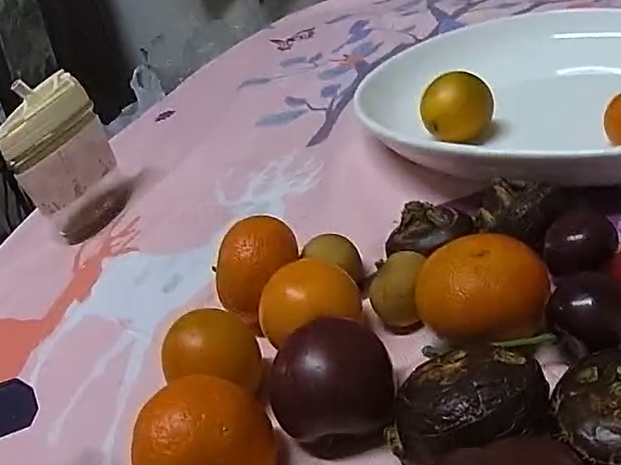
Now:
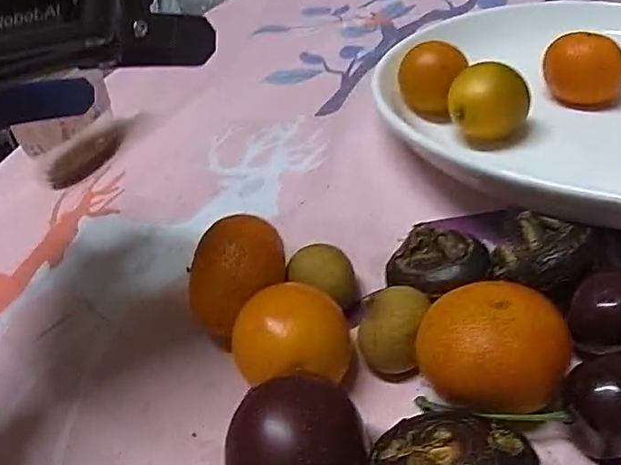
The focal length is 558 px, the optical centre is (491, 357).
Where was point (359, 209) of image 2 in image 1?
[356, 210]
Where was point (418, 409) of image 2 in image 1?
[426, 357]
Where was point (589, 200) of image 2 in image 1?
[551, 159]
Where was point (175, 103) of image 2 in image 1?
[176, 157]
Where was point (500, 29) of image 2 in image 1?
[462, 46]
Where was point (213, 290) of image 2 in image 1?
[238, 277]
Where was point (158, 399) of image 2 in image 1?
hidden
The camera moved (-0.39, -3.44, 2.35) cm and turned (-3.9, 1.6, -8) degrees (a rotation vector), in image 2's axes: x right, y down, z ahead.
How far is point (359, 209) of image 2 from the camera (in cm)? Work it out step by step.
Match in image 1: (356, 210)
Lens distortion: too large to triangulate
Depth ≈ 23.5 cm
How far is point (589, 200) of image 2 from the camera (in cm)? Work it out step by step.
Match in image 1: (551, 159)
Lens distortion: too large to triangulate
Depth ≈ 17.6 cm
